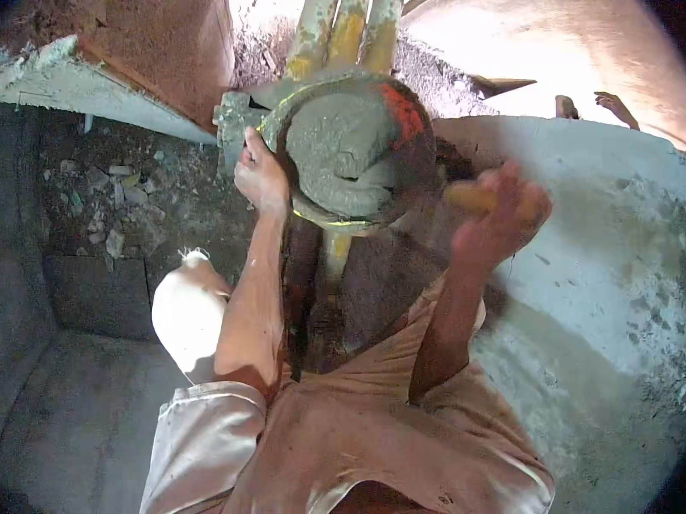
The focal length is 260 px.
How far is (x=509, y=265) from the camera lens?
64.0 cm

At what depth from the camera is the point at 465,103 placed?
2.126 metres

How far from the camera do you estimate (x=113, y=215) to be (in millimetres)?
1408

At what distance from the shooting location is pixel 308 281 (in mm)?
675

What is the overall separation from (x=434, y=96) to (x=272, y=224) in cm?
236.7

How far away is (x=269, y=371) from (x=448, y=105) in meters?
2.632

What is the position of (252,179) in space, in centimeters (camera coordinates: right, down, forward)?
(-12.9, -11.2, 35.3)

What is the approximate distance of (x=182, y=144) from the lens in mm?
1492

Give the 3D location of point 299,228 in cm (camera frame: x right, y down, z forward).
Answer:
(-10.7, -7.1, 63.9)

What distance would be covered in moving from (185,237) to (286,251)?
160.4 cm

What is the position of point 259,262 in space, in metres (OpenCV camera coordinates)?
(-0.104, 0.007, 0.319)

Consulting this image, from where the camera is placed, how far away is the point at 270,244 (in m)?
0.337

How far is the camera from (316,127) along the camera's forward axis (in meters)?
0.422

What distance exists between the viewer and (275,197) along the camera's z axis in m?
0.358

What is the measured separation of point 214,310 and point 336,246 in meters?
0.426

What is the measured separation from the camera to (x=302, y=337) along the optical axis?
26.45 inches
